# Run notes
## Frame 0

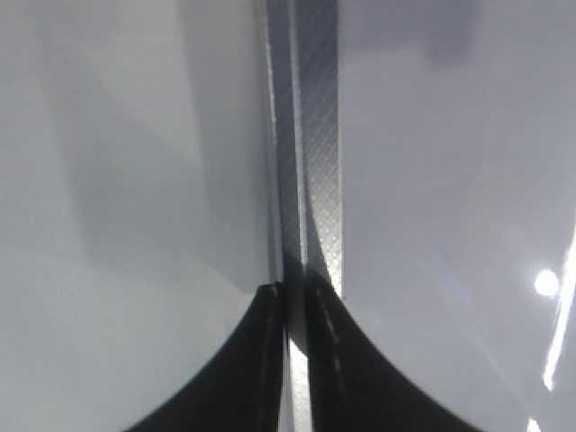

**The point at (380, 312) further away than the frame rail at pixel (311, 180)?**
yes

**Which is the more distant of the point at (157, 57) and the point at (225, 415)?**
The point at (157, 57) is deeper.

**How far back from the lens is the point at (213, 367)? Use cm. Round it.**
Roughly 8 cm from the viewpoint.

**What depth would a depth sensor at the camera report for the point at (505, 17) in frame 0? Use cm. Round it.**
About 10 cm.

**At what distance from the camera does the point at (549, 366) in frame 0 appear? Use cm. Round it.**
15 cm.

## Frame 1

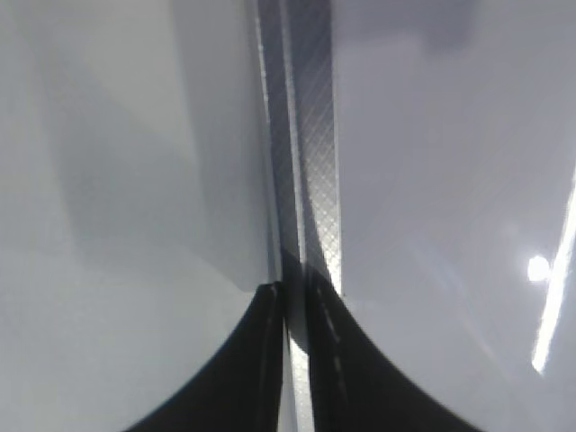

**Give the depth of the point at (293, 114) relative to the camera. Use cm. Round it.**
10 cm from the camera.

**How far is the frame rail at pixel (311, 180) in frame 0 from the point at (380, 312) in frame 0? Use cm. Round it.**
They're about 5 cm apart.

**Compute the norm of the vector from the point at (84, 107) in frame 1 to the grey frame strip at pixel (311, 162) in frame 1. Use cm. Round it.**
About 5 cm, straight-line.

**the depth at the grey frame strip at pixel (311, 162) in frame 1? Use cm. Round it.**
About 10 cm.

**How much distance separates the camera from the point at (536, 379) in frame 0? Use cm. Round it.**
About 15 cm.

